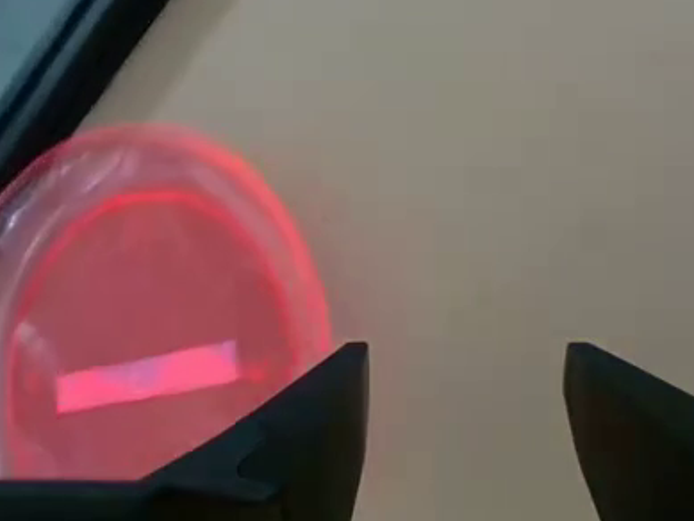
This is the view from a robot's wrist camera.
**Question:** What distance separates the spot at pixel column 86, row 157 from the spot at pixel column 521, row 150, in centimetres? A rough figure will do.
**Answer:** 17

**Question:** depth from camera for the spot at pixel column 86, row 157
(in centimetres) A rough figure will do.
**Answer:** 24

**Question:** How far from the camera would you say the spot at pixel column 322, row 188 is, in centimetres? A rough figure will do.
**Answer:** 19

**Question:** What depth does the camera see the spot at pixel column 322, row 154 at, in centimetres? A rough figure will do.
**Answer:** 19

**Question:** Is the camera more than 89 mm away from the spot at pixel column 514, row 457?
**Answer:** Yep

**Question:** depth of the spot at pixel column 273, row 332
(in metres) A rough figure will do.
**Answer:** 0.19

